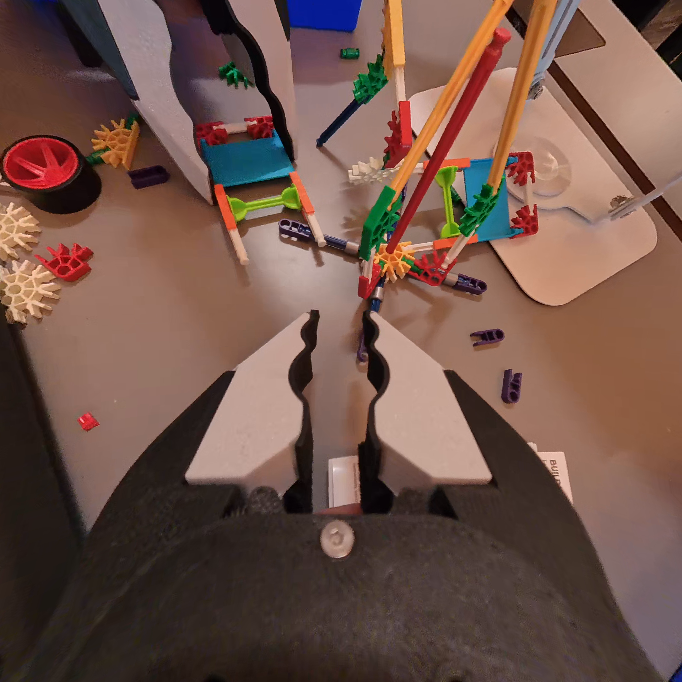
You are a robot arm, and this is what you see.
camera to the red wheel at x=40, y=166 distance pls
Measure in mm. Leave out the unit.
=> 186
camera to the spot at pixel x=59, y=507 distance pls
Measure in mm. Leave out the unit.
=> 137
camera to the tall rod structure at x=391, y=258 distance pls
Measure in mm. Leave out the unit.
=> 202
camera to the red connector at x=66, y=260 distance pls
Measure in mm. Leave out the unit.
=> 177
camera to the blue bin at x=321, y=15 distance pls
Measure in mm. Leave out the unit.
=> 255
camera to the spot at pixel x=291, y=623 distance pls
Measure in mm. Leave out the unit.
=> 41
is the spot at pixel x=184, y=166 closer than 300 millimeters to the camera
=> yep
